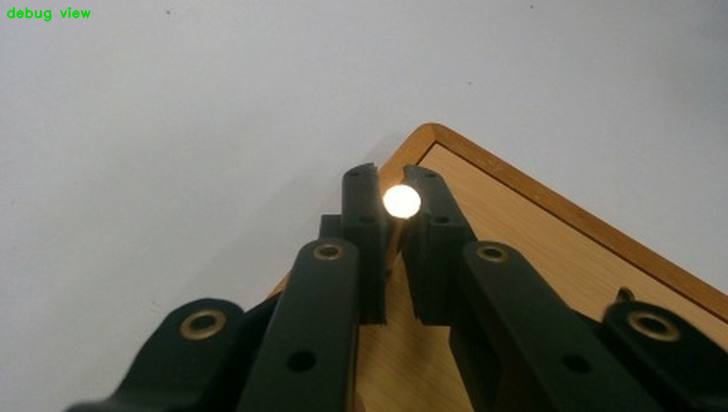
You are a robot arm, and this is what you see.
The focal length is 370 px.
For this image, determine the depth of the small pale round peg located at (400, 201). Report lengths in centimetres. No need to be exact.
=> 10
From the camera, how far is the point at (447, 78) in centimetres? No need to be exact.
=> 19
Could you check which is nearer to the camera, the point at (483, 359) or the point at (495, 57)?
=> point at (483, 359)
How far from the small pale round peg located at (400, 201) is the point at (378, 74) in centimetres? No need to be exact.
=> 11
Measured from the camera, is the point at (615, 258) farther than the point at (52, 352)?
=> Yes.
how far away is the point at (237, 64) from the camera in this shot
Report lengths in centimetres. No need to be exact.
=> 17
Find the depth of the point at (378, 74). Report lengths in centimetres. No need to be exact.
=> 18
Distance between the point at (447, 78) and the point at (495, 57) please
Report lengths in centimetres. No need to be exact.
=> 4
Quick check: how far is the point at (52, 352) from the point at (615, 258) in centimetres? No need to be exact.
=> 19
